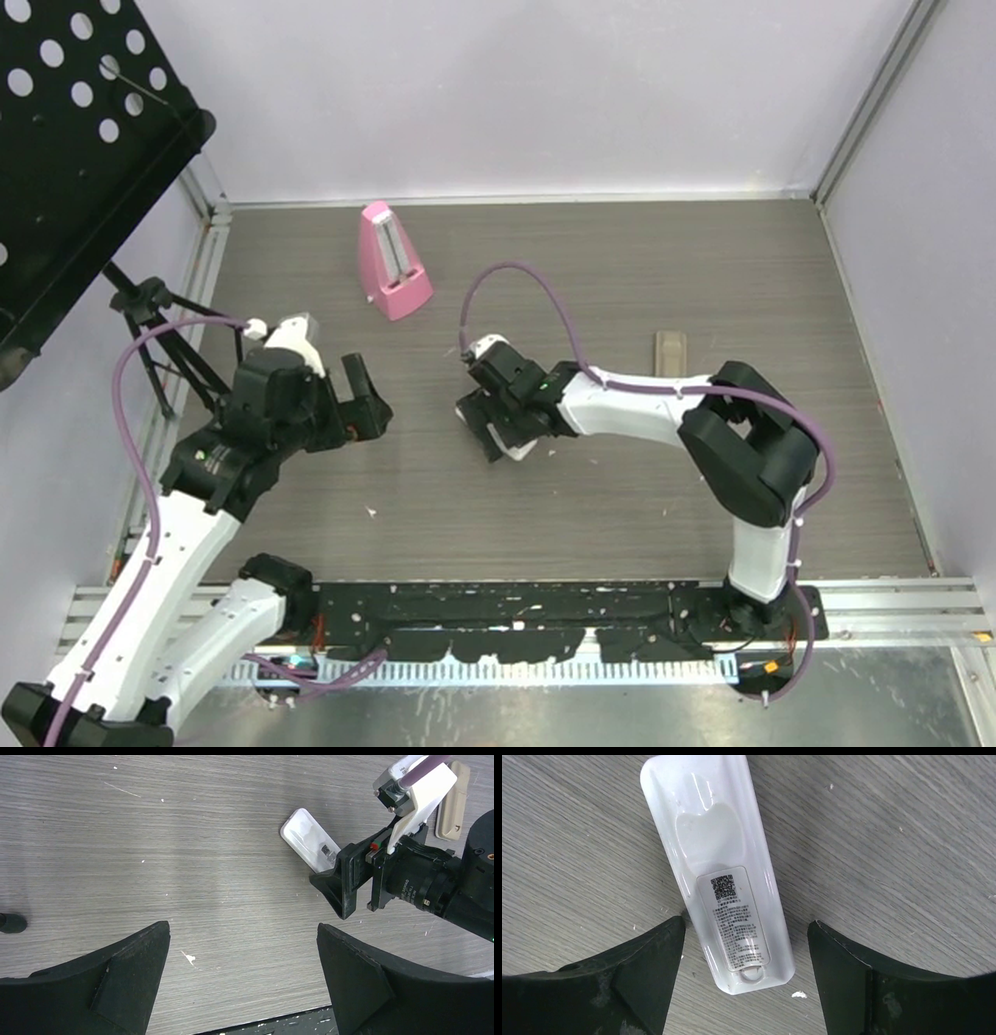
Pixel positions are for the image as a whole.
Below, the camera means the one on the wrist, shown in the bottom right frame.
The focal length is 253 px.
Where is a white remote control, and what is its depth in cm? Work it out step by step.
Pixel: (717, 860)
Edge pixels: (676, 880), (769, 857)
Size in pixels = √((769 - 676)² + (880 - 857)²) = 96 px
Physical size ≈ 4.7 cm
Distance from the camera = focal length × physical size / size in pixels = 253 × 4.7 / 96 = 12.4 cm
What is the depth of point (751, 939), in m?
0.13
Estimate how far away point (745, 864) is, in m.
0.12
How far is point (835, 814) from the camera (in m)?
0.13
